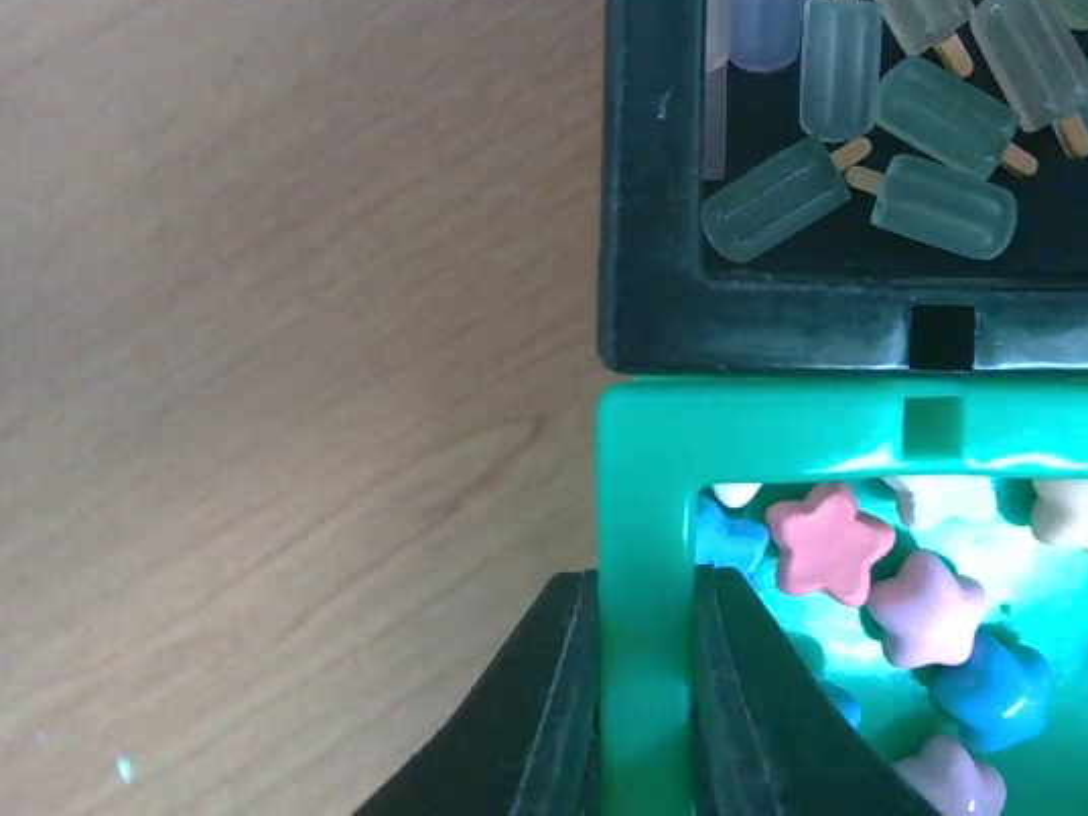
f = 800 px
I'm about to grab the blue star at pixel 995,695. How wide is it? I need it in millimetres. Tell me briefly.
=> Looks like 22 mm.
